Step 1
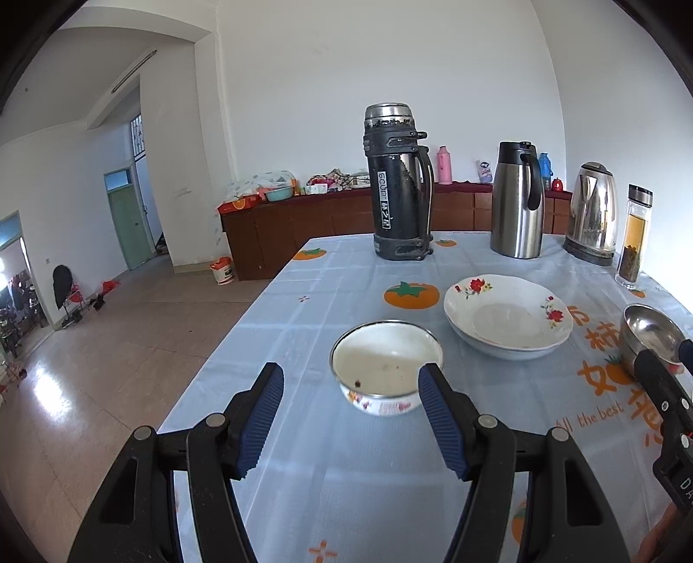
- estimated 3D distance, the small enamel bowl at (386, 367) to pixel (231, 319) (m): 2.0
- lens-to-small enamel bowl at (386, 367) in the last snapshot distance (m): 0.3
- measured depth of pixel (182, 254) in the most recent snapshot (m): 3.3
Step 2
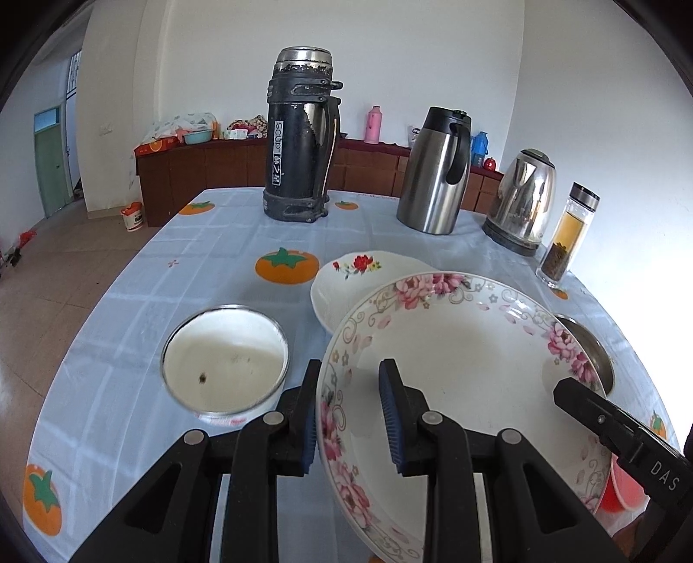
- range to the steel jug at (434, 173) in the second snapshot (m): 0.4
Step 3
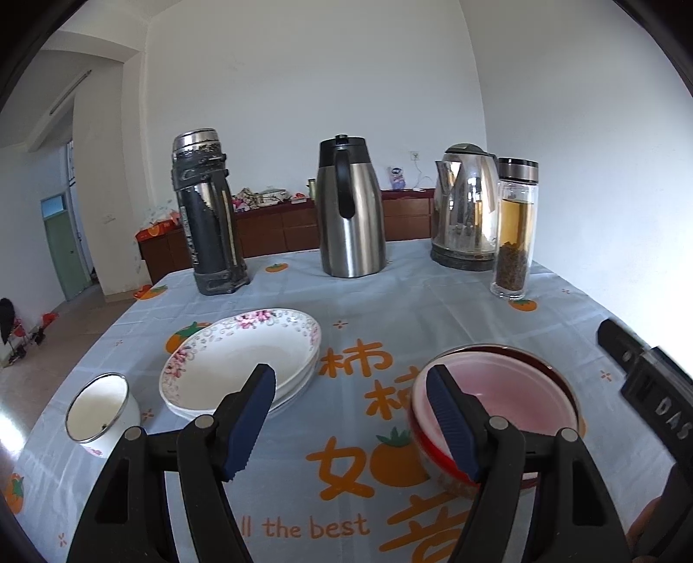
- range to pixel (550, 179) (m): 1.4
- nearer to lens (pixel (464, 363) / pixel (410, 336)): pixel (464, 363)
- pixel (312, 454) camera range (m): 0.2
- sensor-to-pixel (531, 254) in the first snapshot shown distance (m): 0.5
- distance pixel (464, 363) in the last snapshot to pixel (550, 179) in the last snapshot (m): 2.0
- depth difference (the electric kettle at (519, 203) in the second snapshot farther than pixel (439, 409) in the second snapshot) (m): 0.3
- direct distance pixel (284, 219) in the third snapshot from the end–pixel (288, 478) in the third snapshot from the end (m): 2.3
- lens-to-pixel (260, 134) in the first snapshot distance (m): 2.3
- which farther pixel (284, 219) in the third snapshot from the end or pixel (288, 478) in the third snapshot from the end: pixel (284, 219) in the third snapshot from the end
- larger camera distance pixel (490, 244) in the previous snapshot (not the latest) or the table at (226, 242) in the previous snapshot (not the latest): pixel (490, 244) in the previous snapshot (not the latest)
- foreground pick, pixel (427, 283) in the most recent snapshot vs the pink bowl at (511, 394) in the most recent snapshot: pink bowl at (511, 394) in the most recent snapshot
